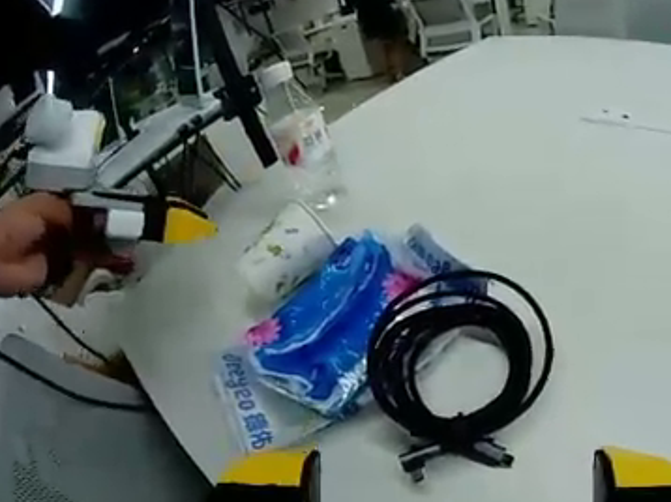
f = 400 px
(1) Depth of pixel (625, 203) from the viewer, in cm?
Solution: 28.6 centimetres.
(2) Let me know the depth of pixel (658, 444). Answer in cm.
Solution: 13.8 centimetres.
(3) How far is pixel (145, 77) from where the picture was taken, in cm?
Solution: 429.4 centimetres.
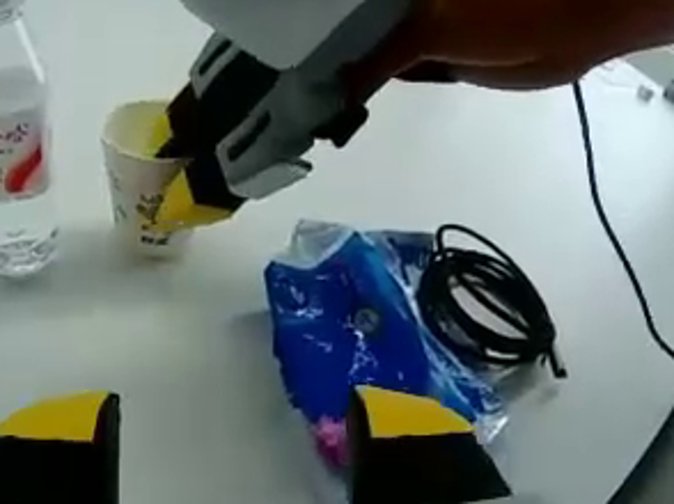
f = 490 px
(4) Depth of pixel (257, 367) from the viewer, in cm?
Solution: 25.3 centimetres.
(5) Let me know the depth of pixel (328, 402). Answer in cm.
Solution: 22.7 centimetres.
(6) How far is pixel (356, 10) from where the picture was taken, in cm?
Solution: 14.1 centimetres.
